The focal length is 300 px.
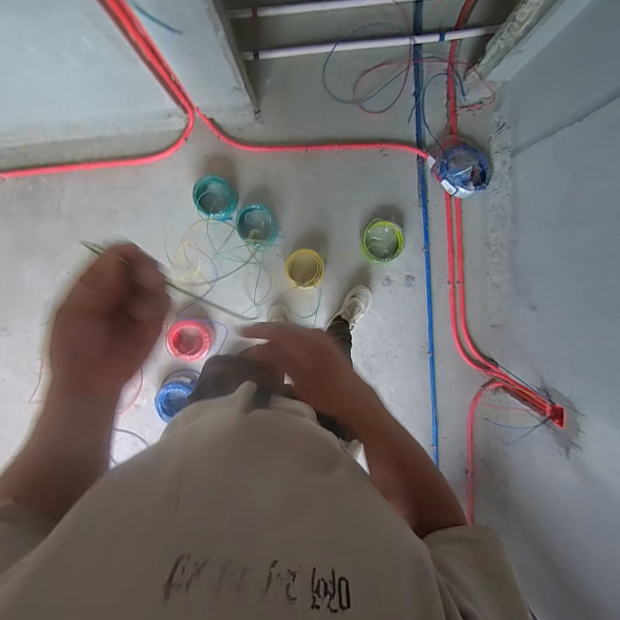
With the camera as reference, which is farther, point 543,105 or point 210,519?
point 543,105

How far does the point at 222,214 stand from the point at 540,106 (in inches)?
47.37

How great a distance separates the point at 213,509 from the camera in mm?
244

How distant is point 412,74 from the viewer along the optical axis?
4.218 ft

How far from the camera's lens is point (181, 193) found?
1.348 meters

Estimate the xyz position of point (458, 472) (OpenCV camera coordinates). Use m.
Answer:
(0.748, 0.817, 1.523)

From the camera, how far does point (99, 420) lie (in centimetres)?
30.2

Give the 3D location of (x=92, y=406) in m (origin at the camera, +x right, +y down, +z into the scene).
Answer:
(-0.209, 0.093, 0.290)

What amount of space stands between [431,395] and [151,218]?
1538mm

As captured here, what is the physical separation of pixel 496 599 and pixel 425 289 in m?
1.238

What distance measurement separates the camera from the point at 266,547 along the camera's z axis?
21.9 centimetres

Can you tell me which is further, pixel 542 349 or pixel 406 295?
pixel 406 295

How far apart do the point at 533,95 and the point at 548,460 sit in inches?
50.58

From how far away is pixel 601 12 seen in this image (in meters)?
0.797

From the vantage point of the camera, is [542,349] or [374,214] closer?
[542,349]

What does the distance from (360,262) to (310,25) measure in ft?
3.313

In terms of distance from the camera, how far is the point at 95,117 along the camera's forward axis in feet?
3.815

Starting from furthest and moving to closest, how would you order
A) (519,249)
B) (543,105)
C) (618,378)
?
(519,249)
(543,105)
(618,378)

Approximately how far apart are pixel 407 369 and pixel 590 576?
85.8 cm

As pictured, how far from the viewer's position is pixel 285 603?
0.617 feet

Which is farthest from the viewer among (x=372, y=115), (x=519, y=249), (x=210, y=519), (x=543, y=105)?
(x=372, y=115)

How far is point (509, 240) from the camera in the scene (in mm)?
1231

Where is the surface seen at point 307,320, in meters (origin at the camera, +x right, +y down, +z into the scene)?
(-0.010, 0.051, 1.410)
